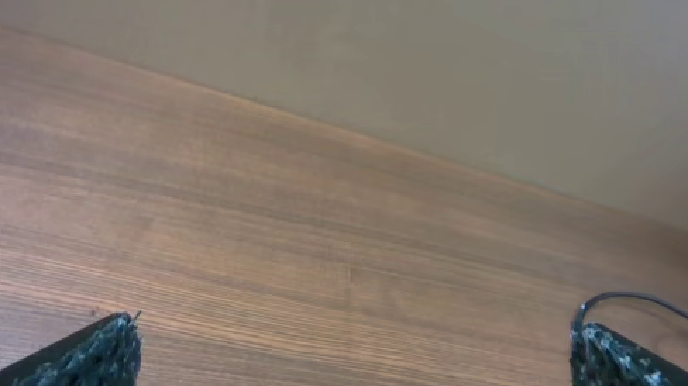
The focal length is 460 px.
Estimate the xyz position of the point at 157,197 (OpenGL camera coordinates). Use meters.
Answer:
(-0.154, -0.004, -0.384)

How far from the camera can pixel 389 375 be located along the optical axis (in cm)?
31.0

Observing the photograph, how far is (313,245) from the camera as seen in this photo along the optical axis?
397mm

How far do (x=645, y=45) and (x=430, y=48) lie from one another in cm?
28.5

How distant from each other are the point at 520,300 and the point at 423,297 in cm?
10.9

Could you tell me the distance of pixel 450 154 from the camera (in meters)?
0.661

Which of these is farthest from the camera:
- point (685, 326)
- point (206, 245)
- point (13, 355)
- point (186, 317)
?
point (685, 326)

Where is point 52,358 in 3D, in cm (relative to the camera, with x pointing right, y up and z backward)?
(-4.5, -2.6, -7.4)

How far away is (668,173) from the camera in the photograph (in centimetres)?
68.4

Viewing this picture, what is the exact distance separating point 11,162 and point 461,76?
19.49 inches

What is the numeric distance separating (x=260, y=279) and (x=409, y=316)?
120 mm

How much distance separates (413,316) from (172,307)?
17.9 cm

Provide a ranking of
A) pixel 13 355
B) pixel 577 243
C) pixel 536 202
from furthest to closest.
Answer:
pixel 536 202 → pixel 577 243 → pixel 13 355

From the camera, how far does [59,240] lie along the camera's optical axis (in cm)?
31.5

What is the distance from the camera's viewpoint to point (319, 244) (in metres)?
0.401

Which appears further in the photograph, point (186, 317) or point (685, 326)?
point (685, 326)

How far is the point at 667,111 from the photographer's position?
2.059ft

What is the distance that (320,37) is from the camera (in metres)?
0.571

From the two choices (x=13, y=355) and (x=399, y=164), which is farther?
(x=399, y=164)

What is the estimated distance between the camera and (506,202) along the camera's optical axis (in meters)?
0.601

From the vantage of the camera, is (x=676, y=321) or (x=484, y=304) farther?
(x=676, y=321)

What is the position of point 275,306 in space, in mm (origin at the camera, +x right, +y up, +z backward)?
(-48, -80, -329)

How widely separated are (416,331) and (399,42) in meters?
0.372
